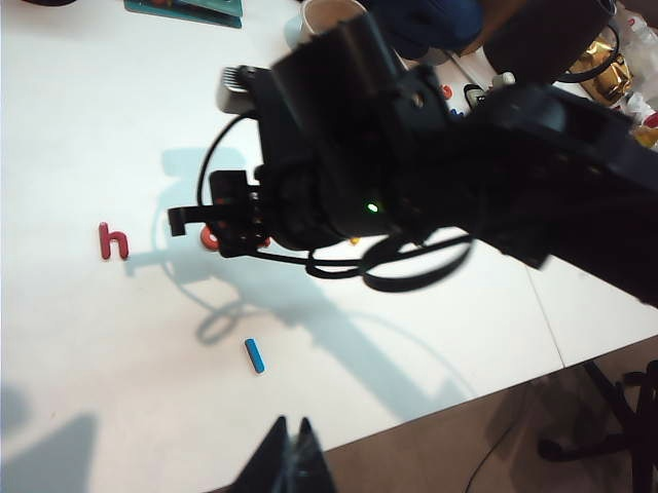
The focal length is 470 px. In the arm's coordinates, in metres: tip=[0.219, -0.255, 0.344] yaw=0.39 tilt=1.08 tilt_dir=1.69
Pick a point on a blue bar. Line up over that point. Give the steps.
Blue bar: at (250, 343)
Going straight down, the gripper lands at: (125, 484)
Error right in the image ~ 0.078 m
Error up in the image ~ 0.115 m
Image right, in the arm's axes = (cos(yaw), sin(yaw)) = (cos(0.39), sin(0.39)) = (0.925, 0.380)
Image up, in the arm's axes = (-sin(yaw), cos(yaw)) = (-0.380, 0.925)
Move = error right * image right + error up * image up = 0.078 * (0.925, 0.380) + 0.115 * (-0.380, 0.925) = (0.028, 0.136) m
Target = tip + move = (0.219, -0.255) + (0.028, 0.136) = (0.247, -0.119) m
Length of the move = sqrt(0.028**2 + 0.136**2) = 0.139 m
Lined up before moving (within 0.02 m)? 0.139 >= 0.02, so no
